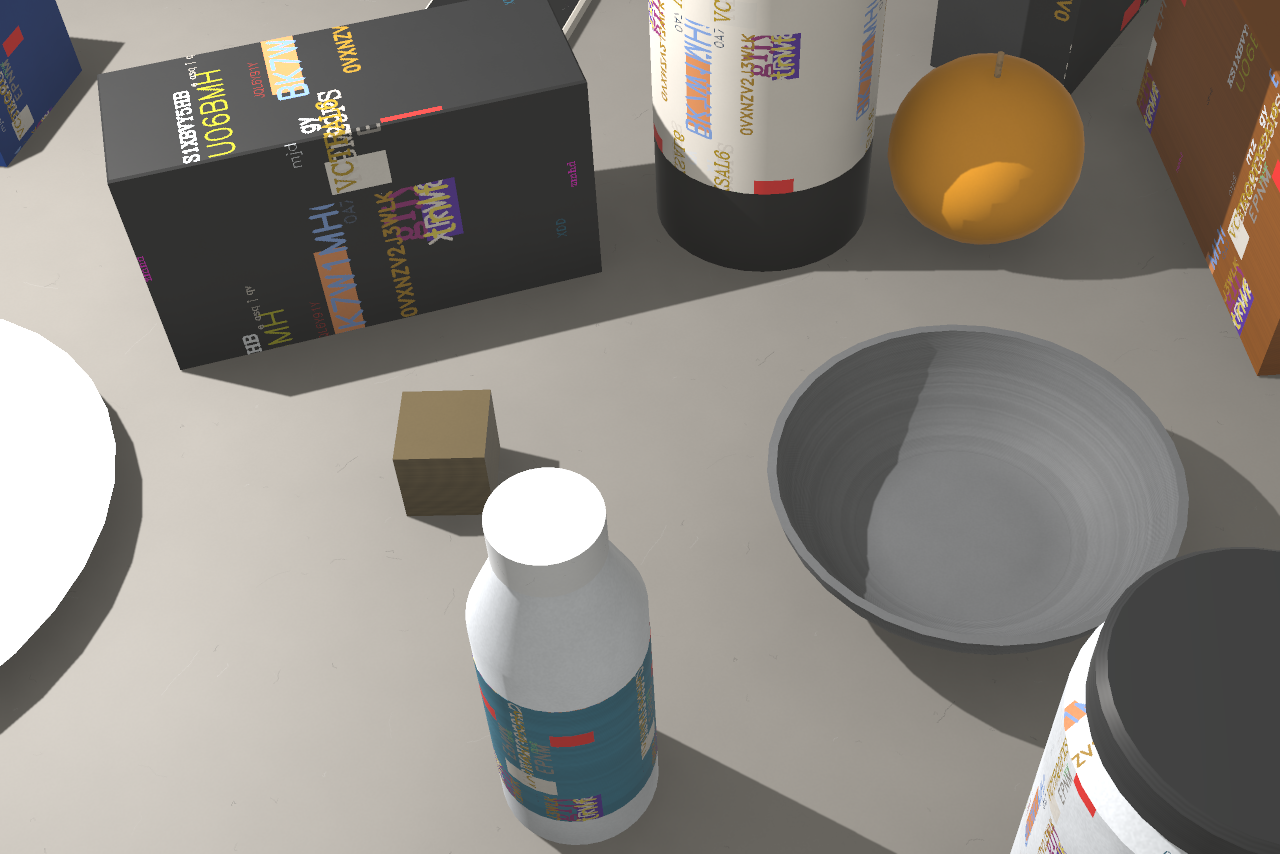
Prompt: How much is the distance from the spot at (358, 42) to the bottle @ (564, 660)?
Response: 284 mm

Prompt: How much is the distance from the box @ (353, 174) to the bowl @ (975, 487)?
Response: 245 mm

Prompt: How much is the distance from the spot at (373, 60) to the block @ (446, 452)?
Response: 152 mm

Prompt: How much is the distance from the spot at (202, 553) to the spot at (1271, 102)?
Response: 405 mm

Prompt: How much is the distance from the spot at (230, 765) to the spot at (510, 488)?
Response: 162 mm

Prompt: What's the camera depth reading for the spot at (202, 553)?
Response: 517 mm

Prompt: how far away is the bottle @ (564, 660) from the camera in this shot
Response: 371 mm

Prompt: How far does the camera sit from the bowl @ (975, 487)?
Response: 518 mm

